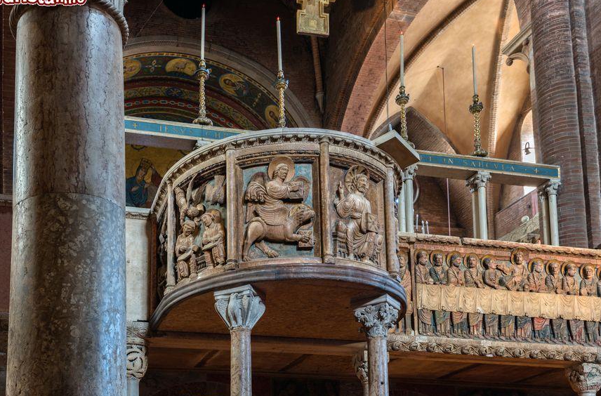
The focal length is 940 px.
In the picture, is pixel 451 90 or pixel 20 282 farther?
pixel 451 90

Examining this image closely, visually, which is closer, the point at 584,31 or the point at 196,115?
the point at 584,31

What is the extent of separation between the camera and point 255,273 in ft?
27.9

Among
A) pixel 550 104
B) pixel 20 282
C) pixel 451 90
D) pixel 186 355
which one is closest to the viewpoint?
pixel 20 282

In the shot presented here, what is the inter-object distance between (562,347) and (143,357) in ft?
17.2

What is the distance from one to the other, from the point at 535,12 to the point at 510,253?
5.73 metres

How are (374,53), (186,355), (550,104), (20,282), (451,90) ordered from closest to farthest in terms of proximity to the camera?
(20,282) < (186,355) < (550,104) < (374,53) < (451,90)

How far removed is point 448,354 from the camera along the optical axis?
11.4 metres

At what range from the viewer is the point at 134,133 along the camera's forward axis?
13.8 meters

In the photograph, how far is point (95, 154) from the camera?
14.7 feet

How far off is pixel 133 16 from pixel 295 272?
45.7 feet

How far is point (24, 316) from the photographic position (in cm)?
416

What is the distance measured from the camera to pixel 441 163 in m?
15.1

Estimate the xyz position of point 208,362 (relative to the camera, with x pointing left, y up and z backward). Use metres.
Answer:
(1.22, -2.20, -12.52)

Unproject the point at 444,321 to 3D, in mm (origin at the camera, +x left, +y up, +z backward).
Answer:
(-1756, -1500, -11442)

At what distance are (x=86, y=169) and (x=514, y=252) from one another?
840 cm

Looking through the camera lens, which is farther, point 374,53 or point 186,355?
point 374,53

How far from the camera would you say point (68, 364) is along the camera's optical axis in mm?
4051

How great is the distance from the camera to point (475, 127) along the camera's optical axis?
1426 centimetres

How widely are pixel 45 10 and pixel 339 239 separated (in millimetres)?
4535

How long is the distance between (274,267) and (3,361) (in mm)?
3446

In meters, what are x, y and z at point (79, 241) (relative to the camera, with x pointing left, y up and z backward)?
(1.01, -0.20, -4.28)

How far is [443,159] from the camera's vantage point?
49.5ft
